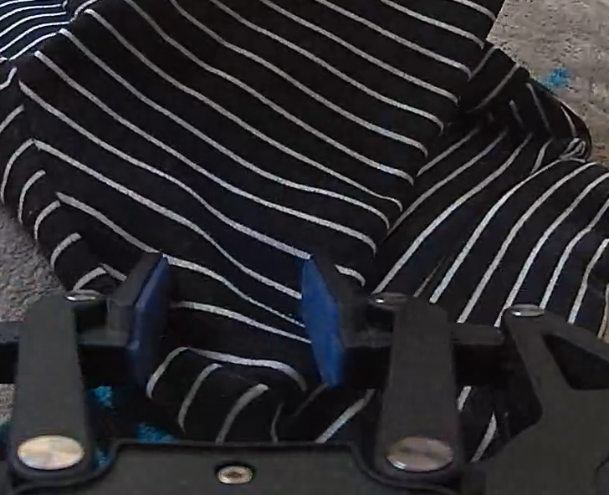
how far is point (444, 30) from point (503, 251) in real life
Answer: About 72 mm.
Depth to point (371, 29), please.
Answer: About 188 mm.
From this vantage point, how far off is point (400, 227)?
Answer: About 193 mm.
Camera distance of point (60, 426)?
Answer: About 66 mm.
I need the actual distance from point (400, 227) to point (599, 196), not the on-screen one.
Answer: About 85 mm.
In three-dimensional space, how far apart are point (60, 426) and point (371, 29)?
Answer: About 158 mm.
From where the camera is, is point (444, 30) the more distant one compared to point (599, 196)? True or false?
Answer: False.
